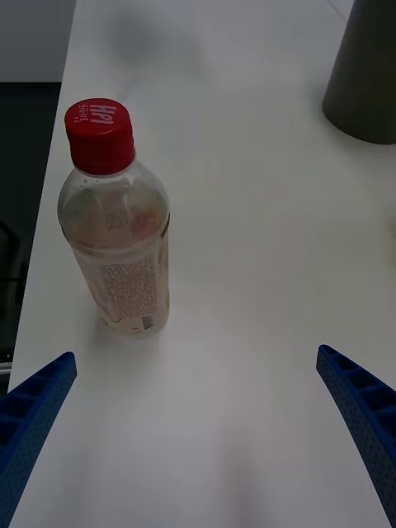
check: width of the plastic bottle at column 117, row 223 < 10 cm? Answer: Yes.
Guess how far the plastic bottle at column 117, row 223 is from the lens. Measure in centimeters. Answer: 17.2 cm.
